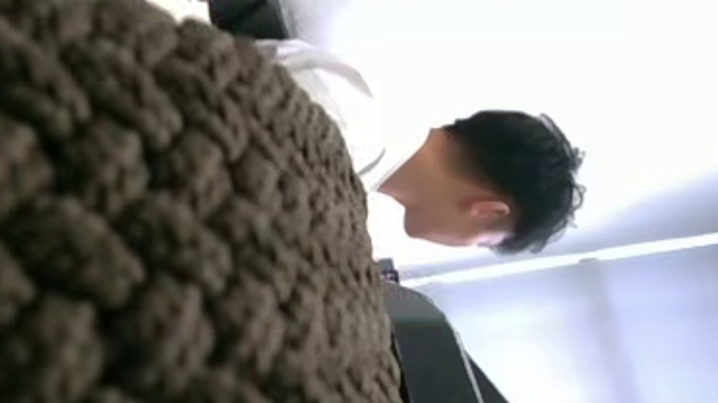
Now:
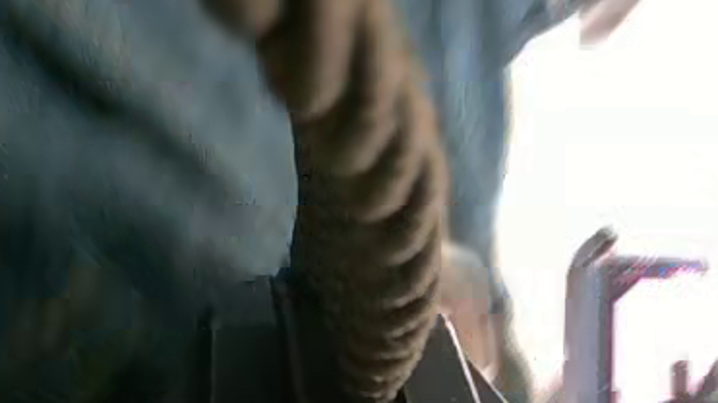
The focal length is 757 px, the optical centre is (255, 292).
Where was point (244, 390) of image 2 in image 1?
moved
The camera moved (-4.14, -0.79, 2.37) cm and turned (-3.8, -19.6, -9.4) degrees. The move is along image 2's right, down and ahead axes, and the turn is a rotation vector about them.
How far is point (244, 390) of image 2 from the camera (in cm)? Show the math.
Match in image 1: it moved, so can't triangulate
Estimated depth ≈ 6.7 cm
